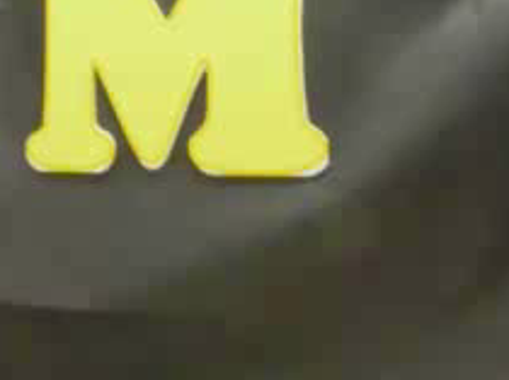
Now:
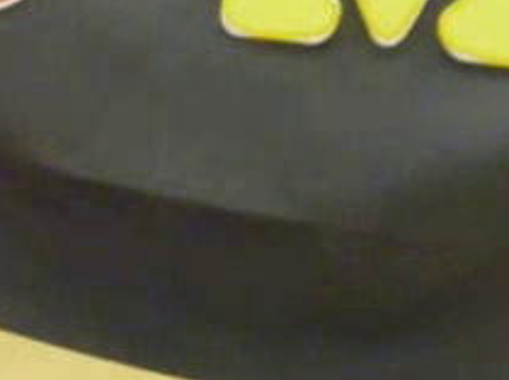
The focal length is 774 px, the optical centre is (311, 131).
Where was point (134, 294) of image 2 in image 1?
out of view
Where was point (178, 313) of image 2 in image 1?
out of view
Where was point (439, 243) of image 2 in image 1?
[211, 318]
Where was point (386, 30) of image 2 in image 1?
[151, 156]
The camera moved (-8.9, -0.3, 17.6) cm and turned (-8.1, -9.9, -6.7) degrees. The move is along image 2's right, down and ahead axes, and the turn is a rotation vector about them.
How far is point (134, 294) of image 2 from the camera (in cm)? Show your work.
Same point in image 1: out of view, so can't triangulate
Estimated depth ~ 70.2 cm
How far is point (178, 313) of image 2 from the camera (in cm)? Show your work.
Same point in image 1: out of view, so can't triangulate
Estimated depth ~ 69.4 cm
